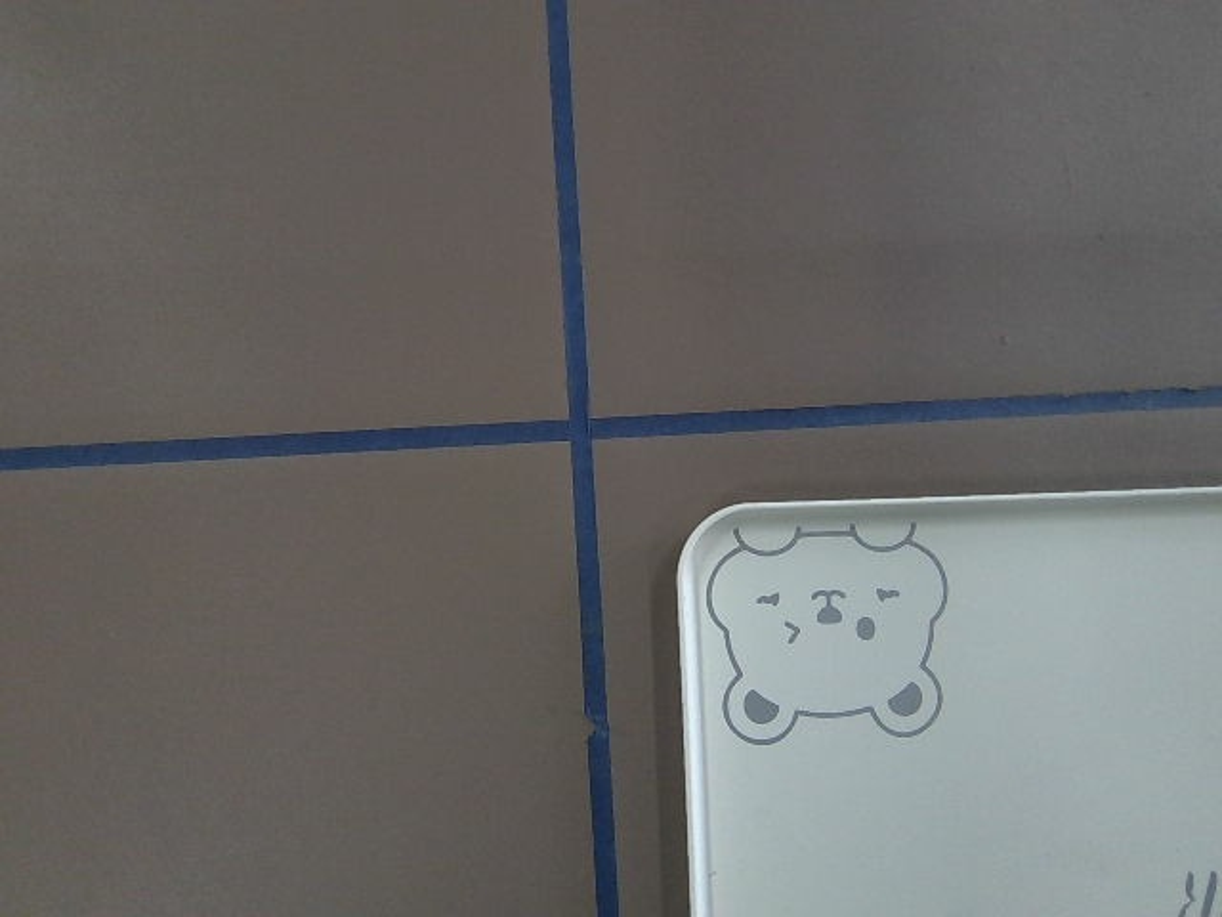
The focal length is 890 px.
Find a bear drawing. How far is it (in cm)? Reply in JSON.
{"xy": [825, 616], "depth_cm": 41.1}
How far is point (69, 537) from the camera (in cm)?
39.7
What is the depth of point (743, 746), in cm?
40.5
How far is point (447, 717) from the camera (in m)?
0.401
